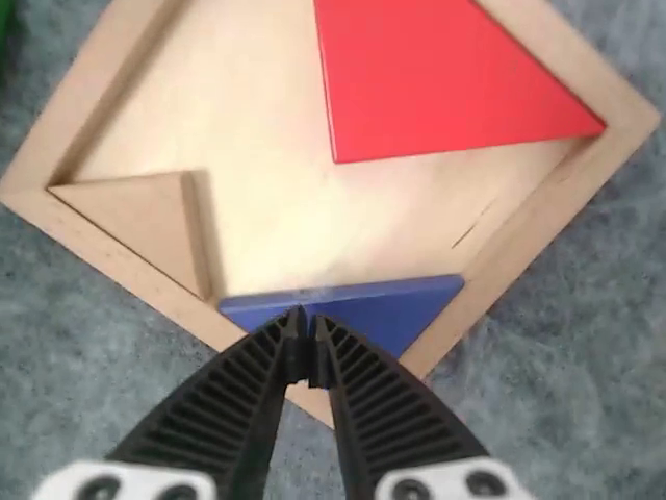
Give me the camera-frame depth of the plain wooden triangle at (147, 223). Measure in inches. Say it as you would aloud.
Five inches

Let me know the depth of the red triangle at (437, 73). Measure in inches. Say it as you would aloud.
Five inches

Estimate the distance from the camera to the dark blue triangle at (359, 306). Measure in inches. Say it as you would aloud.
Five inches

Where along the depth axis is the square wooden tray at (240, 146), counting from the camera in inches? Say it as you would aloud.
Five inches

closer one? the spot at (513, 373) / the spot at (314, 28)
The spot at (314, 28)

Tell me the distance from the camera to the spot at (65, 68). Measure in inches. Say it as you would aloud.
Five inches

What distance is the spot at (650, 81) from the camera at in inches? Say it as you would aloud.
Five inches

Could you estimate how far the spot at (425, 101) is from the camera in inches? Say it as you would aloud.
Five inches

